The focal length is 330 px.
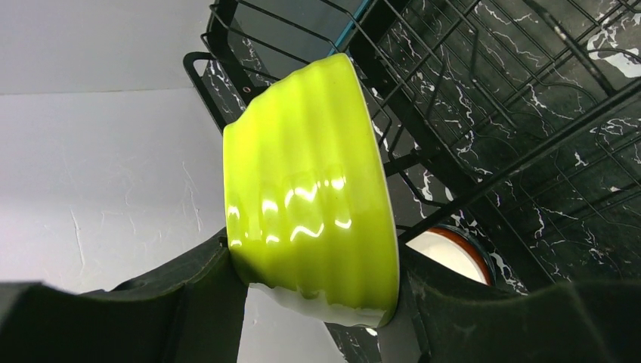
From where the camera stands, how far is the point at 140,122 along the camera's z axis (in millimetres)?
692

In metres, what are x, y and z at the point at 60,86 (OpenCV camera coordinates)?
(-0.497, -0.191, 0.629)

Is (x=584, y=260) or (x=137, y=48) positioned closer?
(x=584, y=260)

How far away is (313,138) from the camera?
0.097 meters

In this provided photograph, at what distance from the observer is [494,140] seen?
0.346 meters

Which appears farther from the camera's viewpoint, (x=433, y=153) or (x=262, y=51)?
(x=262, y=51)

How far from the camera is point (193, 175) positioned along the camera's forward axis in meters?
0.683

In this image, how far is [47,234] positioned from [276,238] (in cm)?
57.5

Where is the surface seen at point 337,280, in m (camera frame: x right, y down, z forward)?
(0.006, 0.027, 0.092)

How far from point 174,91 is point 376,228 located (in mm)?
818

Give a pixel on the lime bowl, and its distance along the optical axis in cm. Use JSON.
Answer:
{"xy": [310, 189], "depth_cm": 9.3}

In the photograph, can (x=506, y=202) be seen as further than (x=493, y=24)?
Yes

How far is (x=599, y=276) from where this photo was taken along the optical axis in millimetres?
307

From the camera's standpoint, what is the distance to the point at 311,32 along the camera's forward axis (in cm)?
43.2

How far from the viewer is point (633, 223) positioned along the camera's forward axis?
281 millimetres

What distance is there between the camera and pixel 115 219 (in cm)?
56.2

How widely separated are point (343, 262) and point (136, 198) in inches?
24.04

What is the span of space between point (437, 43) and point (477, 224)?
0.696ft
